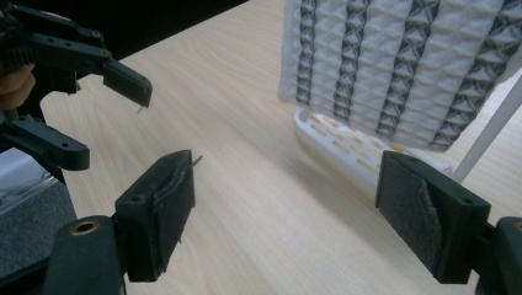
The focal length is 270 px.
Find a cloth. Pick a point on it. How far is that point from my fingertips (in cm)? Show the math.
Where the fingertips would meet: pixel (281, 163), depth: about 11.2 cm
Cloth: pixel (399, 63), depth: about 15.4 cm
Forward = object depth - fingertip depth = 15.4 - 11.2 = 4.2 cm
Right of the fingertips: about 7.2 cm
Down from the fingertips: about -5.5 cm
Total distance = sqrt(forward^2 + right^2 + down^2) = sqrt(4.2^2 + 7.2^2 + (-5.5)^2) = 10.0 cm
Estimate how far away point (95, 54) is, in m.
0.203
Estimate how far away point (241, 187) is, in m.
0.263
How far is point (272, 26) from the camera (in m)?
0.474
